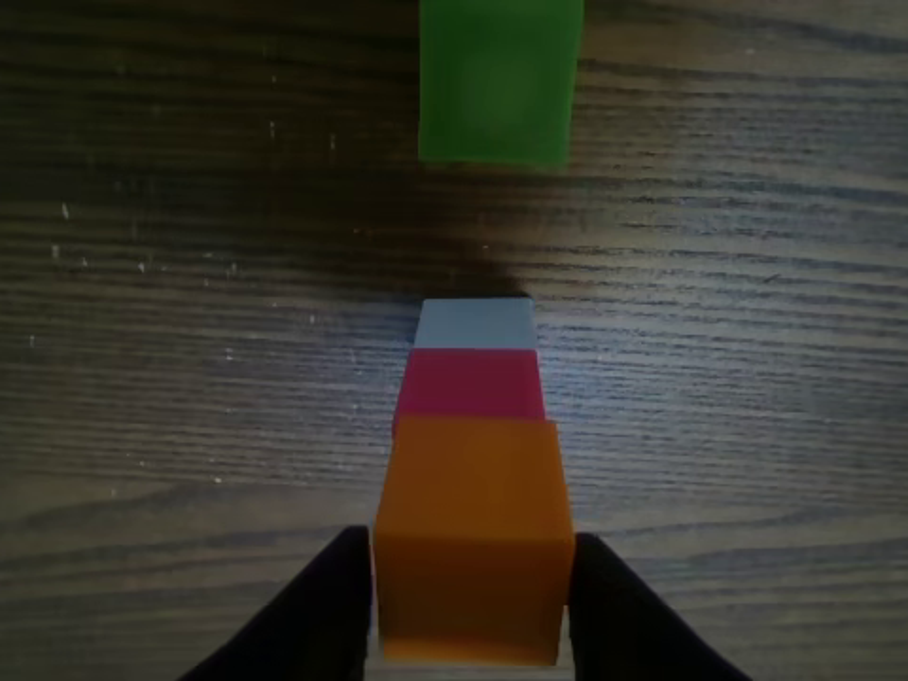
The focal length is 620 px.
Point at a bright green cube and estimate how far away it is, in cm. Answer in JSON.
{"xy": [498, 44], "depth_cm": 9.8}
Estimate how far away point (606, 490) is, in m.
0.170
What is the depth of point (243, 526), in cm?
18.0
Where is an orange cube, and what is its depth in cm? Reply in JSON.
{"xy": [471, 528], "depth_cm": 7.9}
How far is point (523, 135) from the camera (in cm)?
10.4
